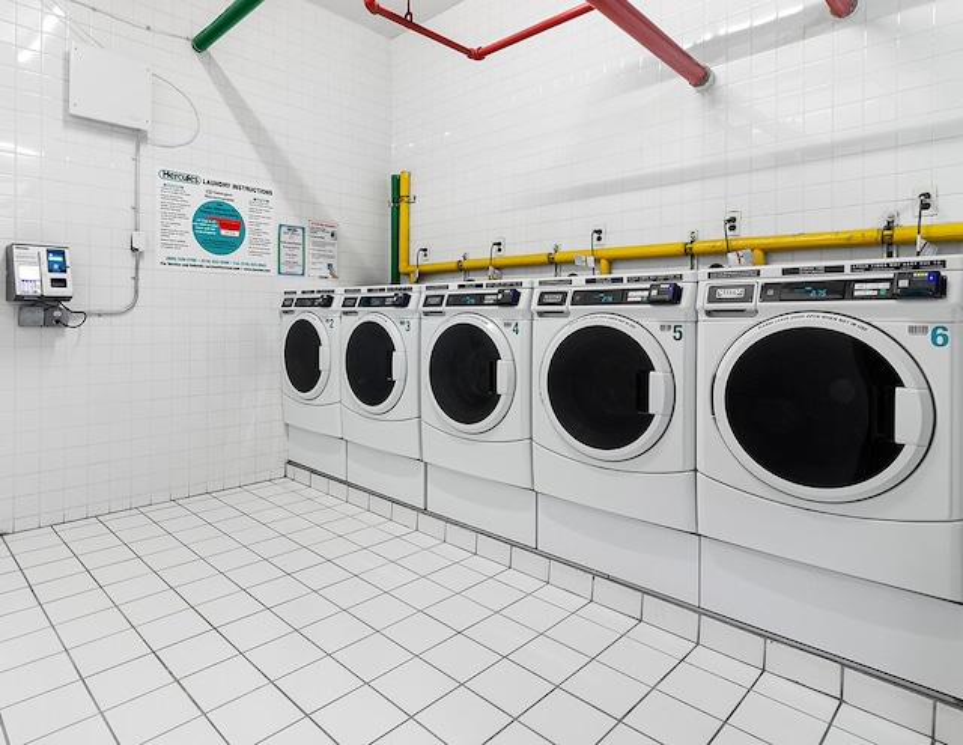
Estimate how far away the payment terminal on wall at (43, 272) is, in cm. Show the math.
Edges: (5, 272), (71, 272)
Physical size ≈ 32.3 cm
Size in the image = 71 - 5 = 66 px
Focal length ≈ 590 px
Distance from the camera = focal length · physical size / size in the image = 590 · 32.3 / 66 = 288.7 cm
